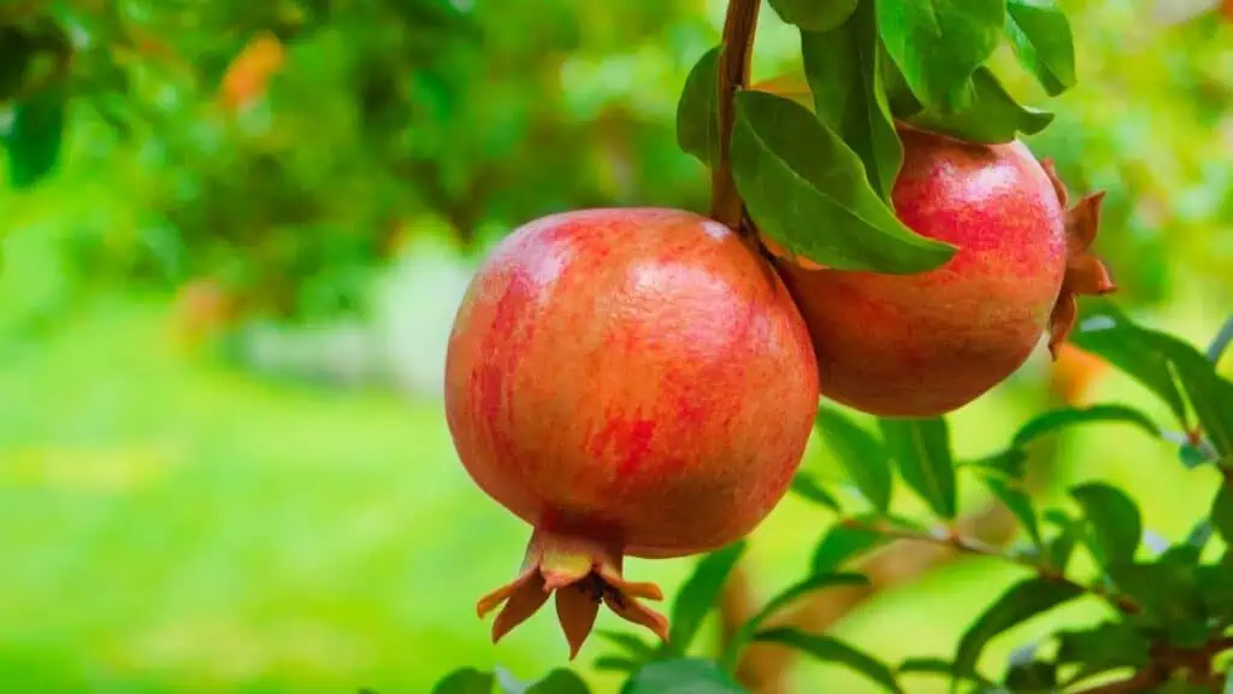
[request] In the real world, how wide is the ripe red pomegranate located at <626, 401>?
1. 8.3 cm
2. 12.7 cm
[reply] 1
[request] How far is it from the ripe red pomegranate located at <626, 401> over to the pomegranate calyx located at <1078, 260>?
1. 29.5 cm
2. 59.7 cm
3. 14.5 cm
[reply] 3
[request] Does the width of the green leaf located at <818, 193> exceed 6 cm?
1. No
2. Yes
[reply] 1
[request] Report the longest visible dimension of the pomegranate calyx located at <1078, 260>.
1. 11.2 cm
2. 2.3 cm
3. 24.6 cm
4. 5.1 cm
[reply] 4
